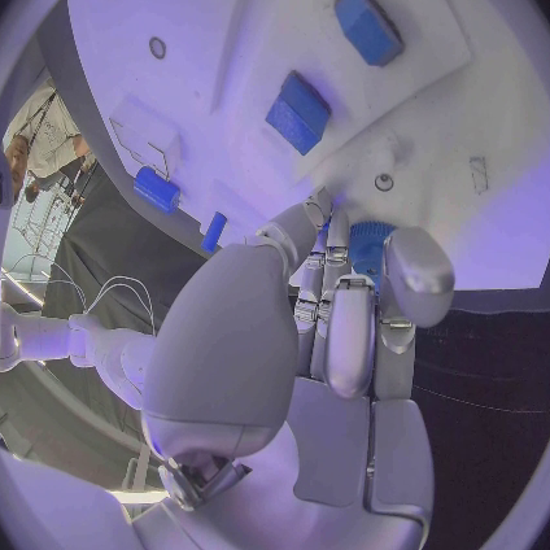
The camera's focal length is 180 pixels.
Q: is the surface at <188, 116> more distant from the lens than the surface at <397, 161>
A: yes
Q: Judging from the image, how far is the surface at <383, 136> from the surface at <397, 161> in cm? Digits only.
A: 1.4
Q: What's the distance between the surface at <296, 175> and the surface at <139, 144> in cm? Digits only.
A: 15.2
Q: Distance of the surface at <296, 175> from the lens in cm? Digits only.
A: 11.1
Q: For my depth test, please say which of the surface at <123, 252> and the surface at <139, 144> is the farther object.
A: surface at <123, 252>
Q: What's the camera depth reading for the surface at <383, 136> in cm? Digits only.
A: 6.4
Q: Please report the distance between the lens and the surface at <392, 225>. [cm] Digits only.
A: 10.5
